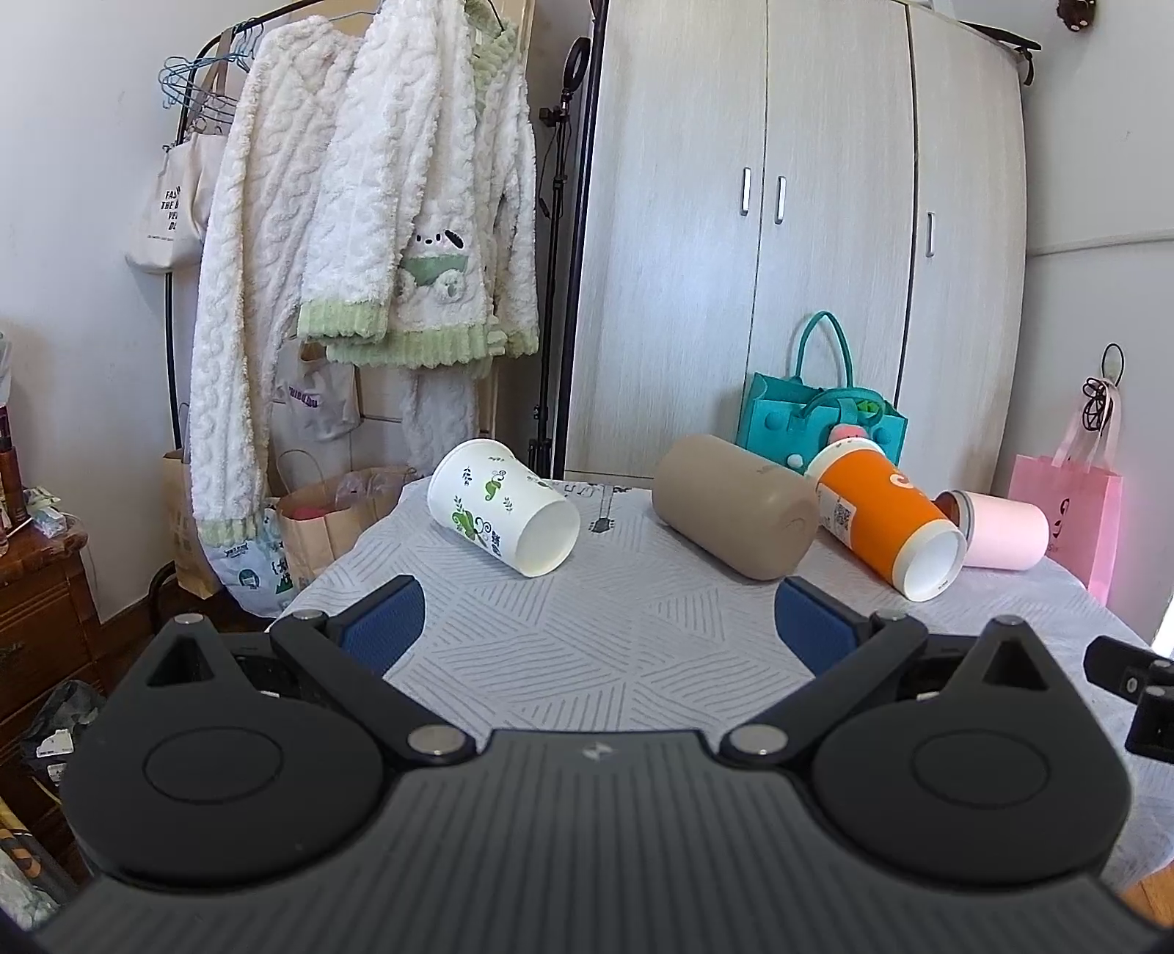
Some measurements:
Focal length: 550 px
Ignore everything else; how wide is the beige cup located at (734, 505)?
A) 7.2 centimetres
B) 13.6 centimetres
A
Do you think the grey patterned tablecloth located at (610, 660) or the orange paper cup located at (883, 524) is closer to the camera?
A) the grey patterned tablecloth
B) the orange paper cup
A
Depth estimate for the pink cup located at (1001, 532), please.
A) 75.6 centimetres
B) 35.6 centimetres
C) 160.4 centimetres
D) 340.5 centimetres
B
